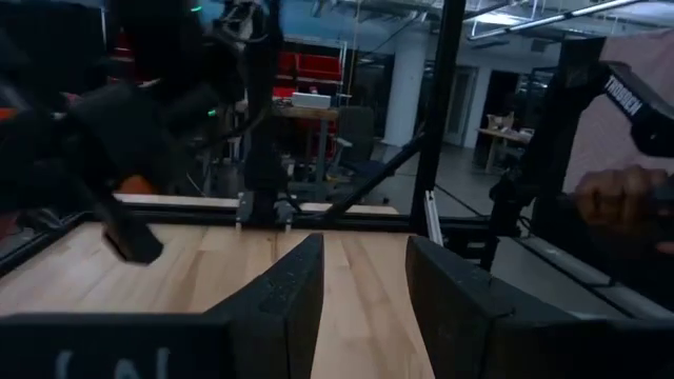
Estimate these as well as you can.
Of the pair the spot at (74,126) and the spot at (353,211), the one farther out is the spot at (353,211).
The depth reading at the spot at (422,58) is 5196 mm.
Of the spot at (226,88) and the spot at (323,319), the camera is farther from the spot at (323,319).
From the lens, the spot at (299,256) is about 87 mm away.
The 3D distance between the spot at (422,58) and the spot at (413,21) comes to 552 mm.
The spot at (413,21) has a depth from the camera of 5089 mm.
